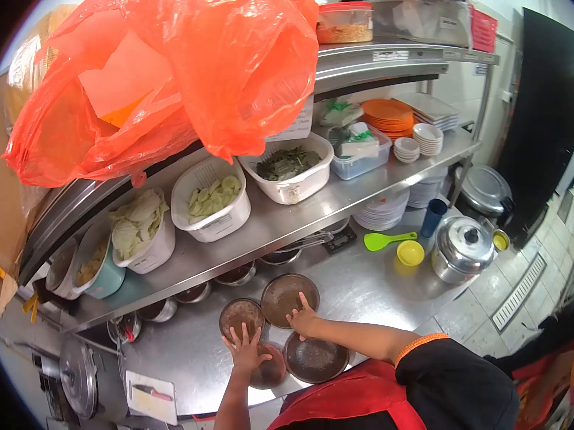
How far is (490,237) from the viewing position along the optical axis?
1.583 ft

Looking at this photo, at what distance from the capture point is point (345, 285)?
0.73 meters

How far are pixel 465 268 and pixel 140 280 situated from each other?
954 mm

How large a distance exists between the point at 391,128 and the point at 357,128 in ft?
0.45

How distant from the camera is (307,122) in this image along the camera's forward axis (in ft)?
1.05

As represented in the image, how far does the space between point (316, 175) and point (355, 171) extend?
11.2 cm

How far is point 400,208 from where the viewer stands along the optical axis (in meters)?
0.76

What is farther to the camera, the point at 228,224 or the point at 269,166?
the point at 269,166

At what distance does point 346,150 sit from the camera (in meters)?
0.52

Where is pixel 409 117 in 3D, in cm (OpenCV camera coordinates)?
(36.7, -30.0, 55.2)

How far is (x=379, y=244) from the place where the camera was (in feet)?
2.57

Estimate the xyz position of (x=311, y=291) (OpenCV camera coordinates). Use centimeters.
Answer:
(8.1, 26.0, 72.2)

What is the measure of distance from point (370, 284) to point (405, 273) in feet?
0.45

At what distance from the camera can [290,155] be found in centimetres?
58.6

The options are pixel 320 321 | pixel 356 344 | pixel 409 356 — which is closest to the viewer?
pixel 409 356

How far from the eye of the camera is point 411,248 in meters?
0.70

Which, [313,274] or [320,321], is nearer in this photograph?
[320,321]

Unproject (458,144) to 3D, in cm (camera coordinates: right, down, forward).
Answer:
(56.6, -24.0, 54.9)

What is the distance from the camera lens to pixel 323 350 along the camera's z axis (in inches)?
23.22

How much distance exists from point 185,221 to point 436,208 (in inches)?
30.93

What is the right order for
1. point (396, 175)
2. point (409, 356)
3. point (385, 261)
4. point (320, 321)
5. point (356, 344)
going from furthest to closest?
1. point (385, 261)
2. point (396, 175)
3. point (320, 321)
4. point (356, 344)
5. point (409, 356)

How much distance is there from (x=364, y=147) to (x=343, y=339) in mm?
465

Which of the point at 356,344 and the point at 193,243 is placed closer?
the point at 356,344
